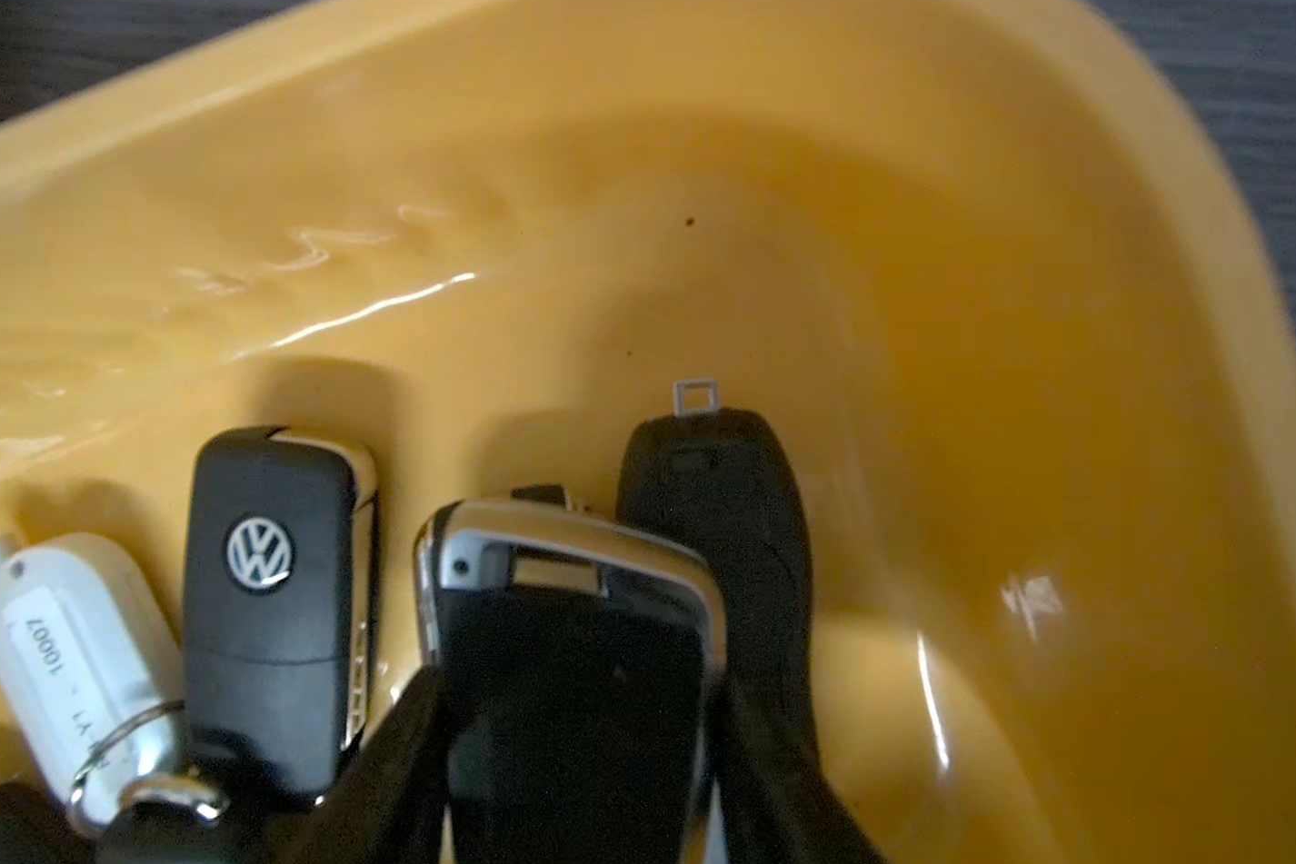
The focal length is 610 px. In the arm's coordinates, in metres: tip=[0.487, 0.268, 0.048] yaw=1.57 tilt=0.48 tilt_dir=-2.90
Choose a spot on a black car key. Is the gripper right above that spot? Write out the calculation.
Black car key: pixel (565, 648)
Going straight down, the gripper lands at: (605, 694)
Gap right in the picture ~ -0.003 m
Gap up in the picture ~ 0.015 m
Picture right, in the arm's axes = (cos(yaw), sin(yaw)) = (cos(1.57), sin(1.57)) = (0.001, 1.000)
Picture up, in the arm's axes = (-sin(yaw), cos(yaw)) = (-1.000, 0.001)
Move = gap right * picture right + gap up * picture up = -0.003 * (0.001, 1.000) + 0.015 * (-1.000, 0.001) = (-0.015, -0.003) m
New position = tip + move = (0.487, 0.268) + (-0.015, -0.003) = (0.472, 0.265) m
Length of the move = sqrt((-0.015)**2 + (-0.003)**2) = 0.015 m
Lined up (within 0.02 m)? 0.015 < 0.02, so yes
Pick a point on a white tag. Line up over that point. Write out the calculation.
White tag: pixel (65, 648)
Going straight down, the gripper lands at: (605, 694)
Gap right in the picture ~ -0.107 m
Gap up in the picture ~ -0.005 m, after correcting for the viewing angle (in raw pixels, the point is above the landing spot)
Picture right, in the arm's axes = (cos(yaw), sin(yaw)) = (cos(1.57), sin(1.57)) = (0.001, 1.000)
Picture up, in the arm's axes = (-sin(yaw), cos(yaw)) = (-1.000, 0.001)
Move = gap right * picture right + gap up * picture up = -0.107 * (0.001, 1.000) + (-0.005) * (-1.000, 0.001) = (0.005, -0.107) m
New position = tip + move = (0.487, 0.268) + (0.005, -0.107) = (0.492, 0.161) m
Length of the move = sqrt(0.005**2 + (-0.107)**2) = 0.107 m
Lined up before the move (within 0.02 m)? 0.107 >= 0.02, so no
